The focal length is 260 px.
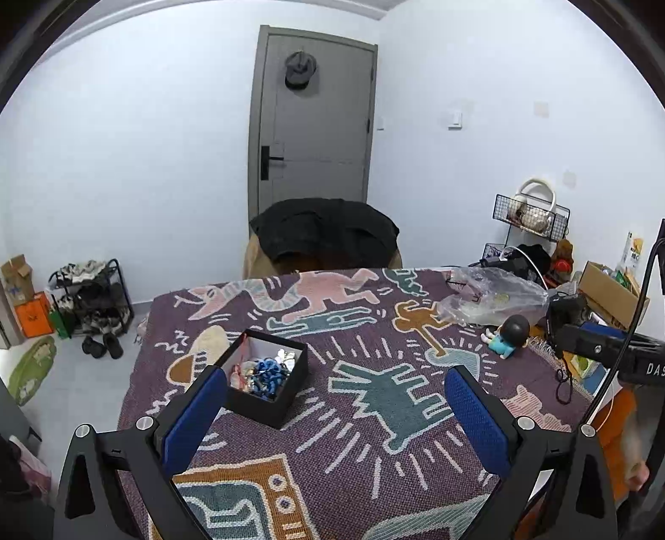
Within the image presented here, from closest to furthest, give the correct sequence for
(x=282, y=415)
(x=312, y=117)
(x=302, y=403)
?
(x=282, y=415) < (x=302, y=403) < (x=312, y=117)

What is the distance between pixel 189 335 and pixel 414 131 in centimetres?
151.3

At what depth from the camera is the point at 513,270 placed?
54.1 centimetres

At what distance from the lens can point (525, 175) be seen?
29.95 inches

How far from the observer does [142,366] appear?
329mm

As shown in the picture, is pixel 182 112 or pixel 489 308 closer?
pixel 489 308

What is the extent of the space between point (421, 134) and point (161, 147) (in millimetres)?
1582

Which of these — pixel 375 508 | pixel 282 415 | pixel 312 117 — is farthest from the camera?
pixel 312 117

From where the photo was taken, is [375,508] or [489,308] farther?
[489,308]

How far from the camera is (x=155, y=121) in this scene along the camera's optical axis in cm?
117.8

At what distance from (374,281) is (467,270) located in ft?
0.800

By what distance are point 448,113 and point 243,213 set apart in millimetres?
1401

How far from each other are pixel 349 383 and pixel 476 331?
32.2 cm

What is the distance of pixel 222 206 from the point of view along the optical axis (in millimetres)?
1602

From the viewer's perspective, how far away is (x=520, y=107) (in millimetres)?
686

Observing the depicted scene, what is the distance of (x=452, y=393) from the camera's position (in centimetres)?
9.7

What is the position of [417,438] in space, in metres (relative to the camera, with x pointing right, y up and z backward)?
(0.110, -0.214, -0.272)

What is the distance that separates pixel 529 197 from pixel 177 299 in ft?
3.844

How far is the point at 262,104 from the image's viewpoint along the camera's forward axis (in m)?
1.405

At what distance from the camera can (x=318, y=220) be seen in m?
0.824

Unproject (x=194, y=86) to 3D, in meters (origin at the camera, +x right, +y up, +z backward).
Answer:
(-0.872, 1.195, -1.184)

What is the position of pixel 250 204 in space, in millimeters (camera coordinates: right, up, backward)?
(-551, 449, -1664)

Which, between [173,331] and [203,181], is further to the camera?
[203,181]
